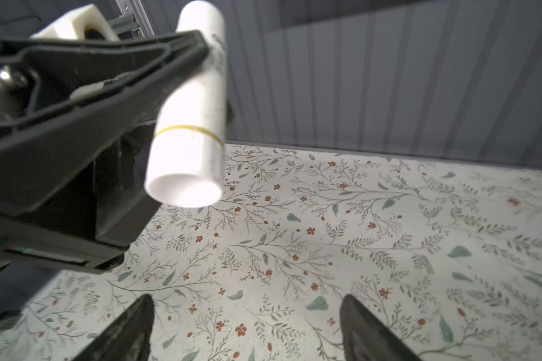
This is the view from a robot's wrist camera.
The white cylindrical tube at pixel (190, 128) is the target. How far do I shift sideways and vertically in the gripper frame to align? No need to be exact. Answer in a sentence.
The sideways and vertical offset from the gripper's axis to the white cylindrical tube at pixel (190, 128) is 2 centimeters to the left and 7 centimeters up.
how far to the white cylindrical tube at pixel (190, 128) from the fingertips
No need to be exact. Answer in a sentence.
The white cylindrical tube at pixel (190, 128) sits 7 centimeters from the gripper's fingertips.
